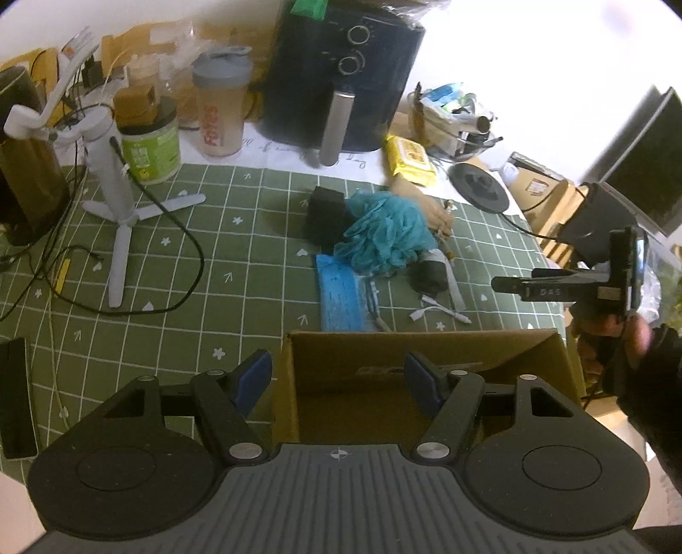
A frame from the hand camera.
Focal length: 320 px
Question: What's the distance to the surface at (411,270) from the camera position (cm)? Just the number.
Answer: 46.3

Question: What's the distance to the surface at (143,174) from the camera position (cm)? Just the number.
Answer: 40.7

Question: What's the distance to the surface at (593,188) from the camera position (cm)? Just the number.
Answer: 54.9

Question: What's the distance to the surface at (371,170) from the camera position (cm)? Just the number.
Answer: 56.8

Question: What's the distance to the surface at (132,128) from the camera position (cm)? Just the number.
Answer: 33.3

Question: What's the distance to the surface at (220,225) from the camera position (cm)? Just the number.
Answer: 42.3

